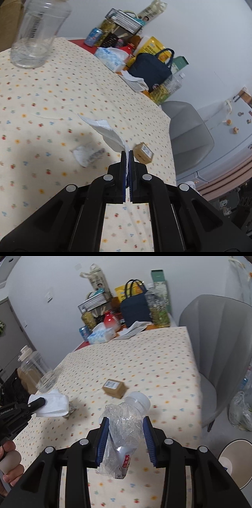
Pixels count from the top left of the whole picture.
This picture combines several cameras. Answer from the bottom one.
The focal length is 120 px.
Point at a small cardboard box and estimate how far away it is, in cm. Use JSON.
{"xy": [114, 388], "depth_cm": 26.1}
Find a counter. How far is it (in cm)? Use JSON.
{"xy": [164, 364], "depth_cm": 30.4}
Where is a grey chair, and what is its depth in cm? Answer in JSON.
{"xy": [220, 349], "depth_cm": 40.3}
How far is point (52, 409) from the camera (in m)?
0.200
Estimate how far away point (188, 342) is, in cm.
35.9
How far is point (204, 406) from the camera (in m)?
0.468
